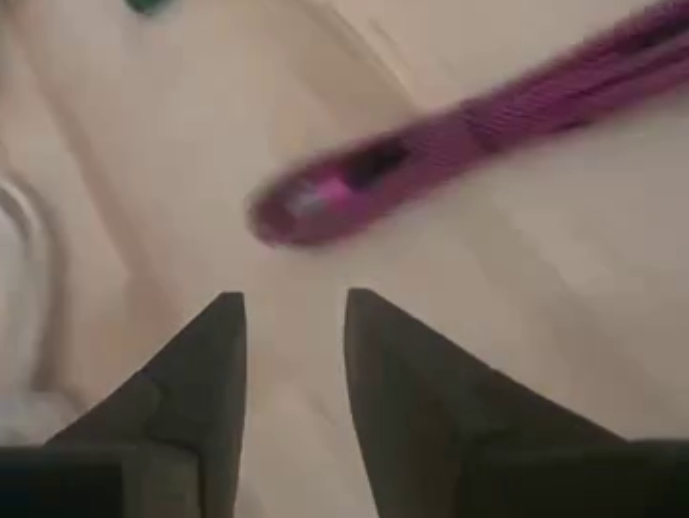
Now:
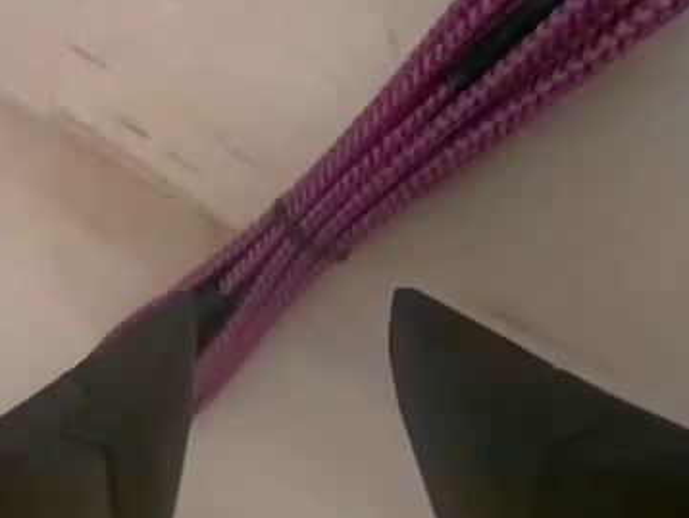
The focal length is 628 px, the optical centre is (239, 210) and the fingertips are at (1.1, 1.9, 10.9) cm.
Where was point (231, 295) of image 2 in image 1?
[397, 159]
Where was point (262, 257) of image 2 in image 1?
[433, 138]
